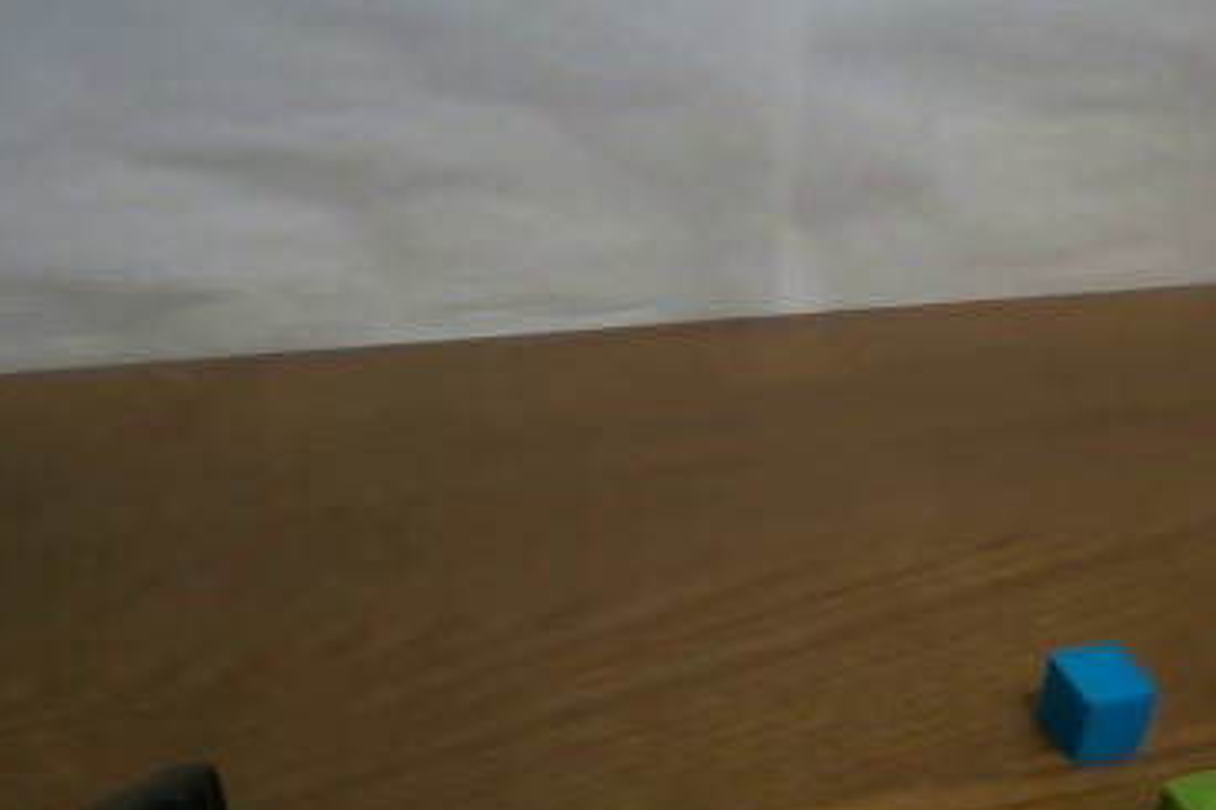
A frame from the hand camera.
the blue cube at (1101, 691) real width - 0.037 metres
